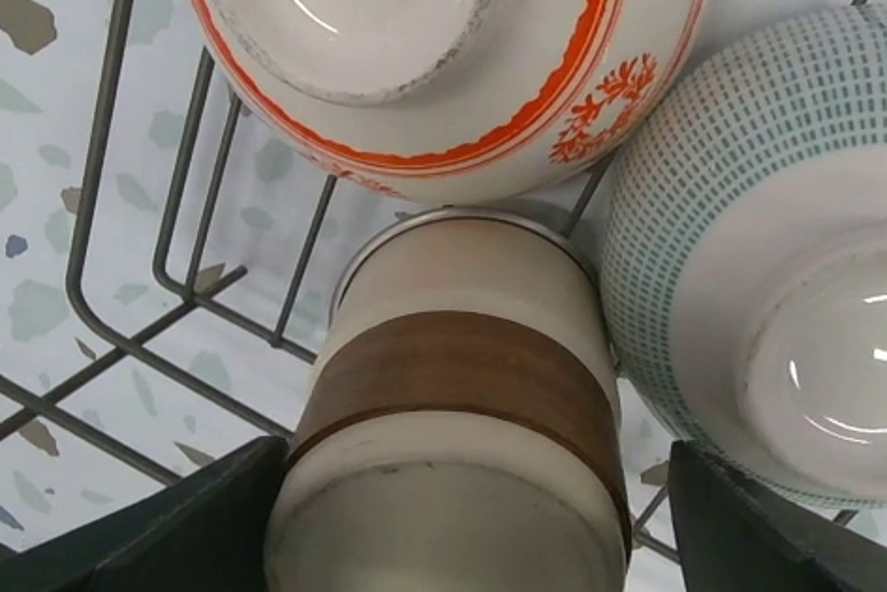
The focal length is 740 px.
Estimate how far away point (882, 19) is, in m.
0.135
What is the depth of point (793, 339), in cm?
12.1
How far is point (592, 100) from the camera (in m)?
0.134
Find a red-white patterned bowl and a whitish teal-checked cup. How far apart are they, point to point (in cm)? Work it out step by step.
Red-white patterned bowl: pixel (453, 27), depth ≈ 10.9 cm
Whitish teal-checked cup: pixel (865, 307), depth ≈ 11.7 cm
Gap in the image plane ≈ 7.7 cm
Depth gap = 11.7 - 10.9 = 0.8 cm
Total distance = sqrt(gap in the image plane^2 + depth gap^2) = sqrt(7.7^2 + 0.8^2) = 7.7 cm
